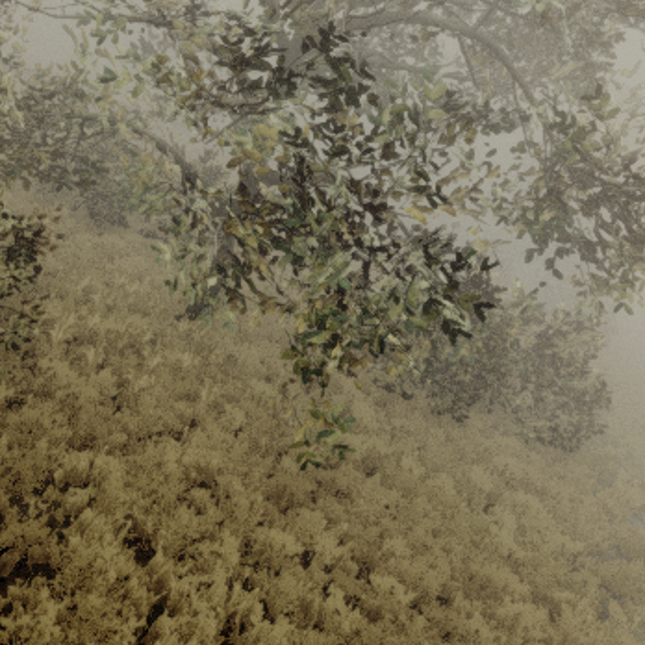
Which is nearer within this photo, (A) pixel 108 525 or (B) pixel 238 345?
(A) pixel 108 525

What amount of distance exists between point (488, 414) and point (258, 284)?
7.59 m

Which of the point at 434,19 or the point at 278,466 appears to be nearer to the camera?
the point at 278,466

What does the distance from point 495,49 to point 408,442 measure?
24.9 ft

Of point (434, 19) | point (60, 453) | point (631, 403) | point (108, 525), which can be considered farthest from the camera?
point (631, 403)

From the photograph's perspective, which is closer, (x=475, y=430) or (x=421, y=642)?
(x=421, y=642)

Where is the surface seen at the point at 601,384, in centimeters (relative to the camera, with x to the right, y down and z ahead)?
(710, 151, 1545)

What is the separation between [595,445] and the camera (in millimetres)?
18966

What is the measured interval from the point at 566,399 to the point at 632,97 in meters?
8.49

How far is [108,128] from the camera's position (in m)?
10.1

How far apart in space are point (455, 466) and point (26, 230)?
871cm

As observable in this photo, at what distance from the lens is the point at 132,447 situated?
851cm

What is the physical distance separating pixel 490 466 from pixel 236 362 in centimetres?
590

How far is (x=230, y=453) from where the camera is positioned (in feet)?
29.2

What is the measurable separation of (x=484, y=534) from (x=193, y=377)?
18.7 ft

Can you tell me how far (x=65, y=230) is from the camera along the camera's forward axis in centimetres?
1420

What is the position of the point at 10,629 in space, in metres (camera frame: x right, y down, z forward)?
(-2.66, 2.58, 5.24)

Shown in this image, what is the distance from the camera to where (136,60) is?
6.81 meters

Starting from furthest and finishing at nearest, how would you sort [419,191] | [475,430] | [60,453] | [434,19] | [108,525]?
[475,430], [434,19], [60,453], [108,525], [419,191]

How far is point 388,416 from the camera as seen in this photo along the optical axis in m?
13.5

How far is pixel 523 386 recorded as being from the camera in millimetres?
16133

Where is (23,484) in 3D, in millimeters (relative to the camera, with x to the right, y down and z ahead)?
(-3427, 1825, 6911)

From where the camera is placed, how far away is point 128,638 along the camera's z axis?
562 cm
